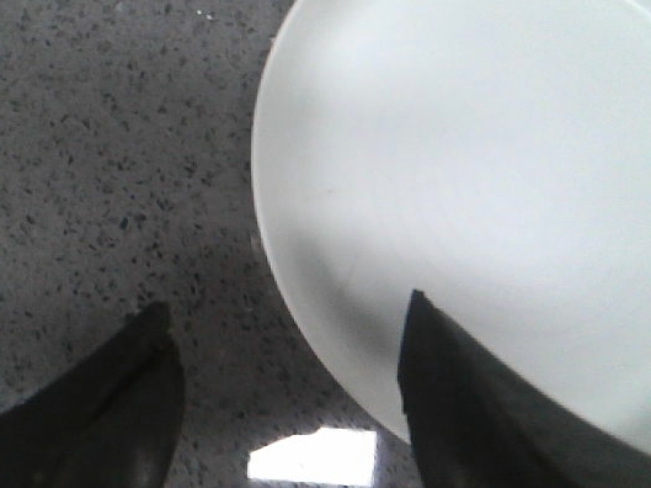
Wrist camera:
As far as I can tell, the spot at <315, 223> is 19.6 cm from the camera.
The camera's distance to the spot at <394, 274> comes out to 20.0 cm.
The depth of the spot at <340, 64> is 19.9 cm.
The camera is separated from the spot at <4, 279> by 18.1 cm.
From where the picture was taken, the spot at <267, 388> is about 19.0 cm away.
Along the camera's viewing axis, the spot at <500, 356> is 20.2 cm out.
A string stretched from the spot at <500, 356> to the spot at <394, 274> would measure 4.3 cm.
